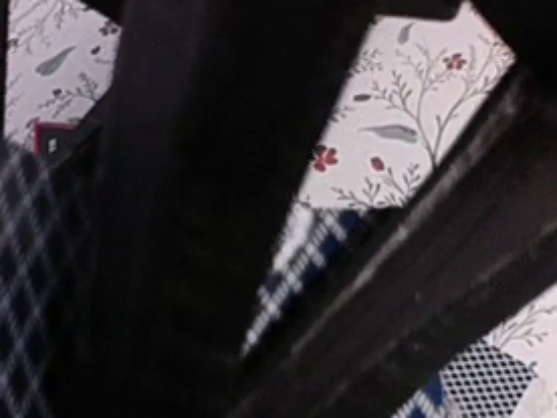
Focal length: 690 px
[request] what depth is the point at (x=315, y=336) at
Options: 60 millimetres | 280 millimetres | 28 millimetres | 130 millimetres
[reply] 60 millimetres
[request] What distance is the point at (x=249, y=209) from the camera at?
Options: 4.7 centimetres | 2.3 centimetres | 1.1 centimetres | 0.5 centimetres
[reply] 4.7 centimetres
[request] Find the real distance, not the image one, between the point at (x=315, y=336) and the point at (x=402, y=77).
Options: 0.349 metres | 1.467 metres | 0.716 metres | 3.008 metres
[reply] 0.349 metres
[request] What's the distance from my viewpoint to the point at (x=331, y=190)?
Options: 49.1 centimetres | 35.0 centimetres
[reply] 35.0 centimetres
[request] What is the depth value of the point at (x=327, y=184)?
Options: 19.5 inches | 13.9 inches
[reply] 13.9 inches
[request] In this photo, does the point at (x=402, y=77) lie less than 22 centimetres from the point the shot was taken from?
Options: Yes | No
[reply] No
